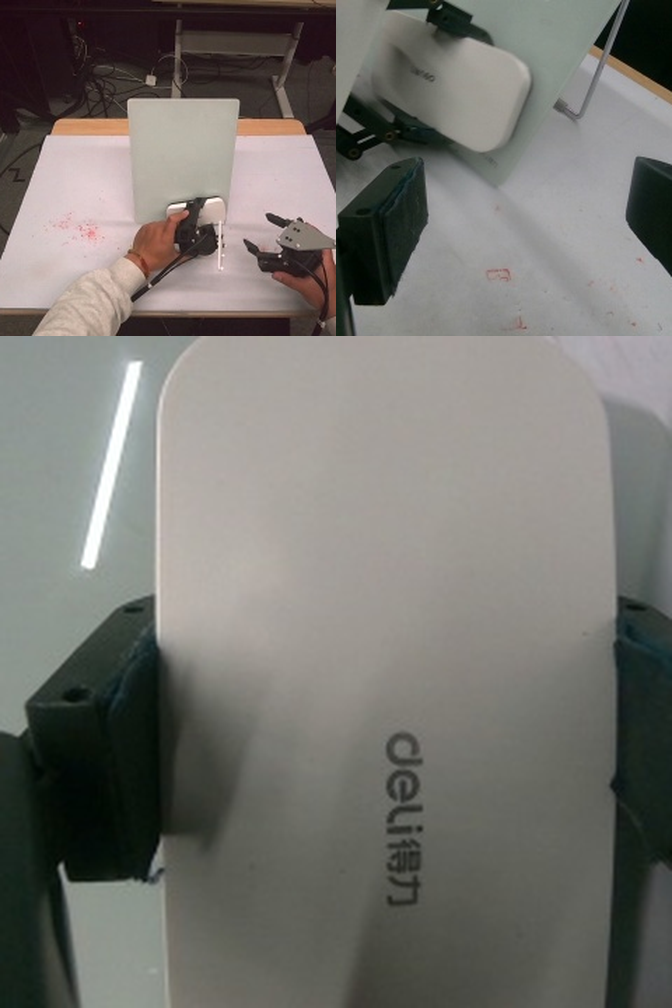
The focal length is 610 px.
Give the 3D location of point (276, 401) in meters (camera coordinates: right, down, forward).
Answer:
(-0.008, -0.035, 0.078)

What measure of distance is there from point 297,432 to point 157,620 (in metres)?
0.030

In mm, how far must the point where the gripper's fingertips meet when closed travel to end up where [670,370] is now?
83

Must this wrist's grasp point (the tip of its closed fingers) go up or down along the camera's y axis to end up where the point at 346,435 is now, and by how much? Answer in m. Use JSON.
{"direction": "up", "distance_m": 0.026}

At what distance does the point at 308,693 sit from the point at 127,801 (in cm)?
2.6

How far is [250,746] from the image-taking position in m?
0.080

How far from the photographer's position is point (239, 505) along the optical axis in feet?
0.258

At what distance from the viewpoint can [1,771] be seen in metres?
0.062

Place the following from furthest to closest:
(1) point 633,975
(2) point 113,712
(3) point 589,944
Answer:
(1) point 633,975 → (3) point 589,944 → (2) point 113,712

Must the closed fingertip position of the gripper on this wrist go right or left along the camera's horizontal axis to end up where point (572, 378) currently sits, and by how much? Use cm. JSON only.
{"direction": "right", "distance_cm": 2.4}

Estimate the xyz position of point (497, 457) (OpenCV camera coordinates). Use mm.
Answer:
(21, -28, 79)

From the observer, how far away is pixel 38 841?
0.054 metres

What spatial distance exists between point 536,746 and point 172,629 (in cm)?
5.1

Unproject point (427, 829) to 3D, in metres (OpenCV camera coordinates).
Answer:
(0.012, 0.021, 0.082)

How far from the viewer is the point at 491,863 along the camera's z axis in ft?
0.273

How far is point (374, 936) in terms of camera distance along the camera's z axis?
0.083 m

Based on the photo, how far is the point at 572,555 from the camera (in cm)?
8.0

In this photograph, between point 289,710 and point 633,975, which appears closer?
point 289,710

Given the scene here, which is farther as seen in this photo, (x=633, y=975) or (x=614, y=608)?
(x=633, y=975)

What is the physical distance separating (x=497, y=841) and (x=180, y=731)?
45 mm

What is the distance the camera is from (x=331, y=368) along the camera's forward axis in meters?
0.078

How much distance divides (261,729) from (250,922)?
0.027m

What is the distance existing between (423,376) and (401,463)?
0.038ft

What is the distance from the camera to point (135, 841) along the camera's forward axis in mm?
73

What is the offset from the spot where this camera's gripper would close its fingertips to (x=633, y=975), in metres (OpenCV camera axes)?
(0.047, 0.060, 0.001)

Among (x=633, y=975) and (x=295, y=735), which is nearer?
(x=295, y=735)

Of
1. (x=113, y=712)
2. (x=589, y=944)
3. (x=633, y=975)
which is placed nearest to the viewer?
(x=113, y=712)
